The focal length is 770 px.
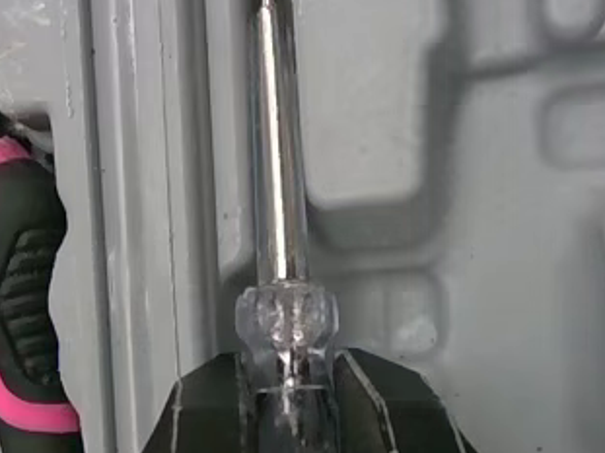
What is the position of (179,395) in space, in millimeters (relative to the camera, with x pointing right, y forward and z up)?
(-14, 83, -19)

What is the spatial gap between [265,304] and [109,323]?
0.026 m

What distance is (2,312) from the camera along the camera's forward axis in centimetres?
10.9

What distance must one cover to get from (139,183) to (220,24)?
25mm

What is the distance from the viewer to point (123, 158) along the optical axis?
0.364 feet

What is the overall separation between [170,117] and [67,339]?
3.6 cm

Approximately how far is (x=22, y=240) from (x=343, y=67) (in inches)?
2.06

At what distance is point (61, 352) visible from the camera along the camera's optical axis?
0.109m

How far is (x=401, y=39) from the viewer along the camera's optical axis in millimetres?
103

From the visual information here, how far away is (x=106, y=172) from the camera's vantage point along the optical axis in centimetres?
11.2

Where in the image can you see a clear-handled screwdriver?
(273,88)

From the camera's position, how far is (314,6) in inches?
4.22

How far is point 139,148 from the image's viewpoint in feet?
0.362

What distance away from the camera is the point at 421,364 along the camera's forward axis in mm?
108

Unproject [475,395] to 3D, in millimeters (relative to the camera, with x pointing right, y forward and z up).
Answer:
(24, 106, -24)
